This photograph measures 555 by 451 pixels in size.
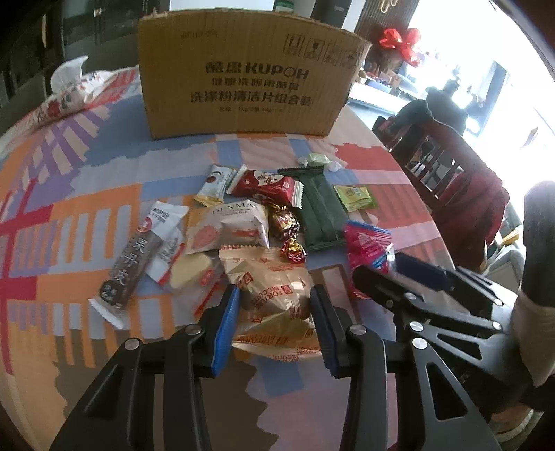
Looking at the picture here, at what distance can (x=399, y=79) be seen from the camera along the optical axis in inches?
66.01

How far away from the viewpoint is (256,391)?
114 millimetres

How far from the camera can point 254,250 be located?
0.145m

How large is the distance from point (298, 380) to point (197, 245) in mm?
118

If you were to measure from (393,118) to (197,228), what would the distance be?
56.7cm

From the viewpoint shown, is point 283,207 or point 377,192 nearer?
point 283,207

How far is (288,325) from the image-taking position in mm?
104

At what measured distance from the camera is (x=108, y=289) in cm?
10.9

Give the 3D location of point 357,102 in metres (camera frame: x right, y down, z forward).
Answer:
(0.902, -1.457, 1.876)

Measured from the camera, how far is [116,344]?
0.106 meters

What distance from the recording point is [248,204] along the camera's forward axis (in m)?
0.153

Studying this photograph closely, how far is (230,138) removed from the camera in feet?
0.740

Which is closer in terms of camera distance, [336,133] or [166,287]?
[166,287]

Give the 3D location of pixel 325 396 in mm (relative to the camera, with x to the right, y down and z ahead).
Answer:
(36, 116, 119)

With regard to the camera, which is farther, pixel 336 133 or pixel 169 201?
pixel 336 133

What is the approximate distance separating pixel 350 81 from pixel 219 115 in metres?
0.154

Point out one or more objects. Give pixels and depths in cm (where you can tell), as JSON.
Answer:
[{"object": "light green packet", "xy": [356, 198], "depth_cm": 20.2}, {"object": "flowered tissue pack", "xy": [69, 90]}, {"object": "dark green packet", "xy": [321, 212], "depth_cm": 18.3}, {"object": "beige biscuit packet", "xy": [274, 298], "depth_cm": 10.9}, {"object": "red packet", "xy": [269, 186], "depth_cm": 17.0}, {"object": "pink hawthorn packet", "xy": [368, 245], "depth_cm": 15.6}]

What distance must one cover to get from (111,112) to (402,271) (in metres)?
0.450
